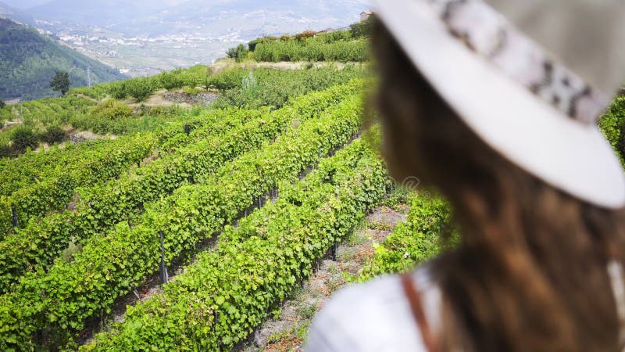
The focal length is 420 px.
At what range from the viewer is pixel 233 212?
1234cm

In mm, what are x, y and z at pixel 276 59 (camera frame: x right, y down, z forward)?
(-3855, -12582, 46031)

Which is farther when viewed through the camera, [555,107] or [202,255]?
[202,255]

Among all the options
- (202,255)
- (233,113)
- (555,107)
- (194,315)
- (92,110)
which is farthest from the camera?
(92,110)

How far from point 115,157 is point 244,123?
247 inches

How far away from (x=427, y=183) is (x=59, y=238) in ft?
42.4

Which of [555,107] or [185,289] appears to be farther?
[185,289]

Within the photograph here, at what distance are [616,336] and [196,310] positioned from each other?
7494mm

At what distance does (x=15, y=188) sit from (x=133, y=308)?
11868 millimetres

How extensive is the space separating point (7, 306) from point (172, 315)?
3365mm

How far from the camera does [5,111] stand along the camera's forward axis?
155 feet

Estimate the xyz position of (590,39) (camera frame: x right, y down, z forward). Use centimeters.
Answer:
(40, -20, 62)

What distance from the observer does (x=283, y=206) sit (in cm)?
1089

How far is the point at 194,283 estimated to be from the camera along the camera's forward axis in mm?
7887

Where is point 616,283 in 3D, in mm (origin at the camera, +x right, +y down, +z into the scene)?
(484, 171, 675)

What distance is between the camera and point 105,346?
6730mm

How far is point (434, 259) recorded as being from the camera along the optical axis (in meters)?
0.82

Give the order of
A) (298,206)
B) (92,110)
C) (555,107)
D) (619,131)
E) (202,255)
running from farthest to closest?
(92,110) > (619,131) > (298,206) > (202,255) > (555,107)

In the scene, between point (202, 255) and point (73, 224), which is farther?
point (73, 224)

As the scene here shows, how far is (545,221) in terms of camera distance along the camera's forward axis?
631 millimetres

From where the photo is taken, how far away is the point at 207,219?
37.9 feet

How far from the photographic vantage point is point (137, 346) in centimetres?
676

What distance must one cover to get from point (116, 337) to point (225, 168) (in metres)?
7.70
